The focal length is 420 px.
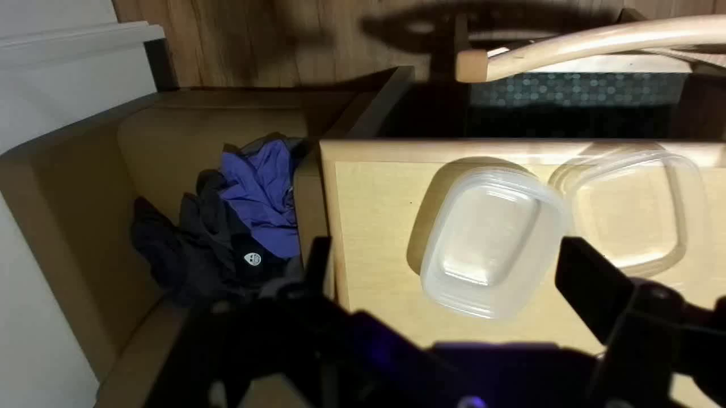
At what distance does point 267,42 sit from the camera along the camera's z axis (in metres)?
1.309

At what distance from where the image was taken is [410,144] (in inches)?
23.39

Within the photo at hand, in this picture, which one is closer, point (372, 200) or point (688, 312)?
point (688, 312)

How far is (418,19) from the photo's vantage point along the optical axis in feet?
3.943

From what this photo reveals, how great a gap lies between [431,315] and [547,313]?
0.606 ft

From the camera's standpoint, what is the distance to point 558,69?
31.04 inches

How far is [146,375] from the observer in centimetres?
103.2

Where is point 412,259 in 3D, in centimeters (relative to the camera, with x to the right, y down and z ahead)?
(7.4, 8.7, 66.6)

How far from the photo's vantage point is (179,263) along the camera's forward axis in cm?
105.2

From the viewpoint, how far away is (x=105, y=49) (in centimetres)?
112.1

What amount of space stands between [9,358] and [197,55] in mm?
971

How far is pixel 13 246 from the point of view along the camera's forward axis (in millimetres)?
880

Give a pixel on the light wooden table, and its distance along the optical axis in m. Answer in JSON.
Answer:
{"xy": [374, 237], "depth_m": 0.663}

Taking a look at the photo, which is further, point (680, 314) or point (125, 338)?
point (125, 338)

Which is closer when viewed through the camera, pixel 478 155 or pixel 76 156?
pixel 478 155

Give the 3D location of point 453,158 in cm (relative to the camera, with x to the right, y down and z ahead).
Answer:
(12.2, -6.6, 58.0)

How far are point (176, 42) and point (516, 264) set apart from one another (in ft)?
4.212

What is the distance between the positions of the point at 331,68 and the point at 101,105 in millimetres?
651
